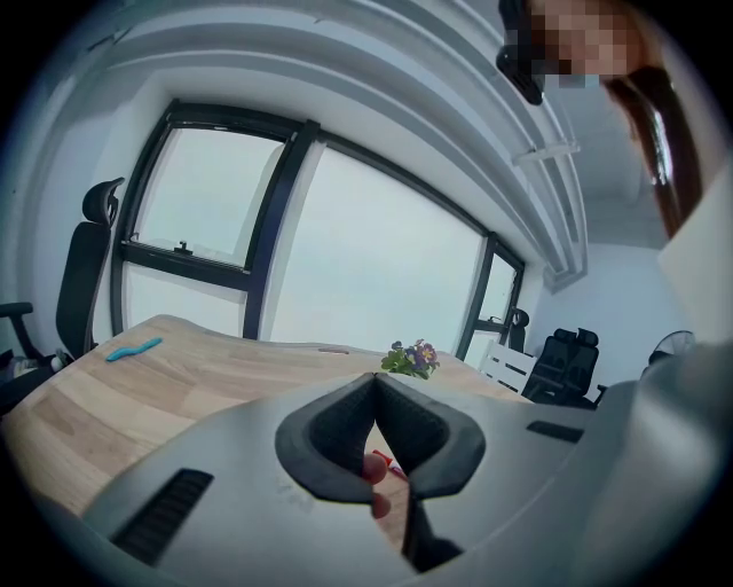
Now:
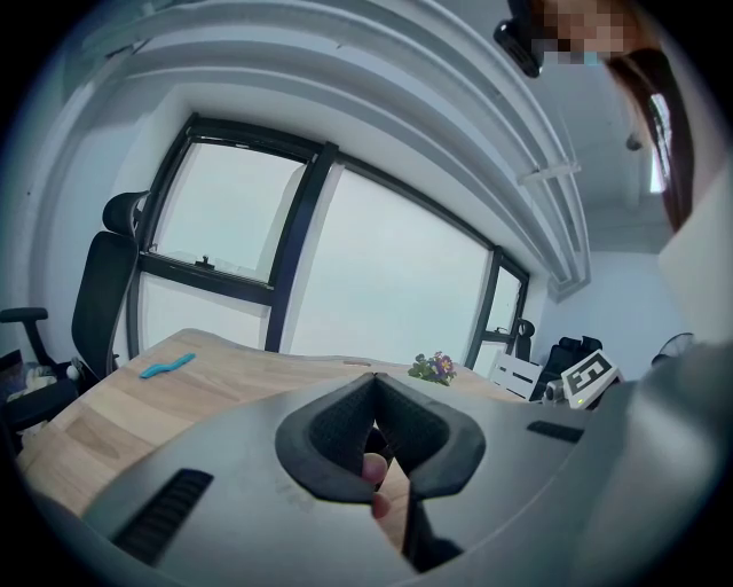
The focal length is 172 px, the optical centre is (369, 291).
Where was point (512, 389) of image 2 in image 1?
[504, 381]
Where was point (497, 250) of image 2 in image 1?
[492, 236]
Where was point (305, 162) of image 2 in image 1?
[284, 141]
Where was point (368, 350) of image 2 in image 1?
[352, 338]
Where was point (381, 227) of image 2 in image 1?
[366, 208]
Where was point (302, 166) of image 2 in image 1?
[281, 146]
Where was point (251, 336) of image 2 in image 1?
[229, 323]
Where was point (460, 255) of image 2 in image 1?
[452, 240]
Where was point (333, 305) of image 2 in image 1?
[315, 290]
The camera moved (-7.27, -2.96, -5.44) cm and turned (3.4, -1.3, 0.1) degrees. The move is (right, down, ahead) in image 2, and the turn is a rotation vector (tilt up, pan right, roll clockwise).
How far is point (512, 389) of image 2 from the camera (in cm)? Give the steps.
In image 1: (504, 381)
Lens distortion: too large to triangulate
Depth by eye ≈ 91.5 cm
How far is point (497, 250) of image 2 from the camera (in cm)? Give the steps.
In image 1: (492, 236)
Lens distortion: too large to triangulate
Depth by eye ≈ 142.9 cm
